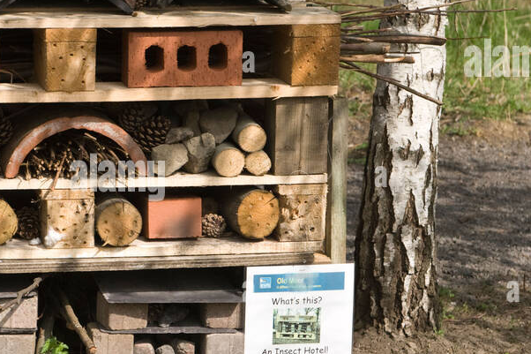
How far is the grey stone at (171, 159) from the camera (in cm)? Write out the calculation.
Endpoints: (150, 158), (188, 158)
Physical size: about 14.3 cm
Size in pixels = 188 - 150 = 38 px
Focal length: about 1240 px
Distance from the camera = focal length * physical size / size in pixels = 1240 * 14.3 / 38 = 466.6 cm
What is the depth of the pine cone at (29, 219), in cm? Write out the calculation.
Endpoints: (30, 203), (30, 240)
Physical size: about 14.2 cm
Size in pixels = 240 - 203 = 37 px
Distance from the camera = focal length * physical size / size in pixels = 1240 * 14.2 / 37 = 475.9 cm
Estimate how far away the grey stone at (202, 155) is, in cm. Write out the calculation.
Endpoints: (201, 133), (201, 173)
Physical size: about 15.1 cm
Size in pixels = 173 - 133 = 40 px
Distance from the camera = focal length * physical size / size in pixels = 1240 * 15.1 / 40 = 468.1 cm
